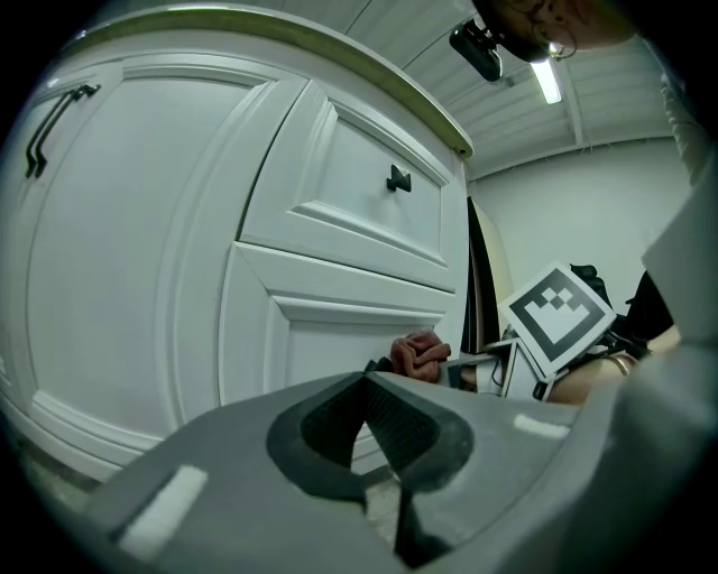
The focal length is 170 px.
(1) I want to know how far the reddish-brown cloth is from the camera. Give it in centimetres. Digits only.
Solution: 15.3
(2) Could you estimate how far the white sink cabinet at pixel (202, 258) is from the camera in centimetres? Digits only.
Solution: 9.2
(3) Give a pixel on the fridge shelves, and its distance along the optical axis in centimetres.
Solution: not in frame
